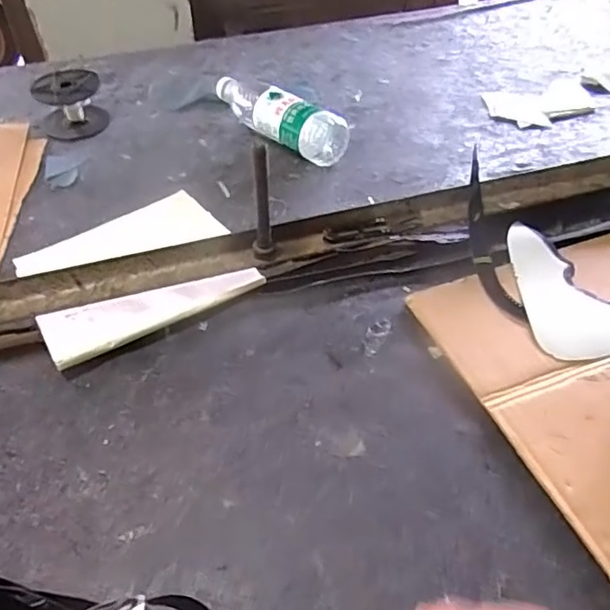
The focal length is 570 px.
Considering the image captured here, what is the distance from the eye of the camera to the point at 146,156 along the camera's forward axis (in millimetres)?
788

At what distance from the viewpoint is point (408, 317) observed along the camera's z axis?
54.7 cm

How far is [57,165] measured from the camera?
75.8 centimetres

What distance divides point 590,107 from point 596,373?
55.8 centimetres

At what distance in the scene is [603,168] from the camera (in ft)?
2.132

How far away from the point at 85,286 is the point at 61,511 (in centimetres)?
20.0

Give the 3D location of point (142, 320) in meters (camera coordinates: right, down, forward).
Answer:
(-0.156, 0.015, 0.545)

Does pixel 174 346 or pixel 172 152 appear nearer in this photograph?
pixel 174 346

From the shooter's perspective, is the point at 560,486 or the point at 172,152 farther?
the point at 172,152

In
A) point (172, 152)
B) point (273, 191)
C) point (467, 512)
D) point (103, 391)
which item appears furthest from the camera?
point (172, 152)

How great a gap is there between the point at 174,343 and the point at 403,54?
738 millimetres

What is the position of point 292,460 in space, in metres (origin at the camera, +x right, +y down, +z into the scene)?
(-0.010, 0.124, 0.450)

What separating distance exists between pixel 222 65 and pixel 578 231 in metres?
0.641

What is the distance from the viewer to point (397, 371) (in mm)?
503

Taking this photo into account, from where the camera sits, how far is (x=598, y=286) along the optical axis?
0.567 metres

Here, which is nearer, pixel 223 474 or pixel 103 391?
pixel 223 474

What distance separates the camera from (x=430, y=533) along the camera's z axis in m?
0.401

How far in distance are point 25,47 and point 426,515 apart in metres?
1.817

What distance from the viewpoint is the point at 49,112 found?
863mm

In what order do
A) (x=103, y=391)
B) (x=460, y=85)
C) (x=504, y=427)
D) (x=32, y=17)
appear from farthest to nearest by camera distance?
(x=32, y=17) > (x=460, y=85) > (x=103, y=391) > (x=504, y=427)

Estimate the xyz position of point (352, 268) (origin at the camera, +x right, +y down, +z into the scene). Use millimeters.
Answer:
(51, -39, 610)

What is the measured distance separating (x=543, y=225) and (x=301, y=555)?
46.7 centimetres

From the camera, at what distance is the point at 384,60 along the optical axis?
3.225ft
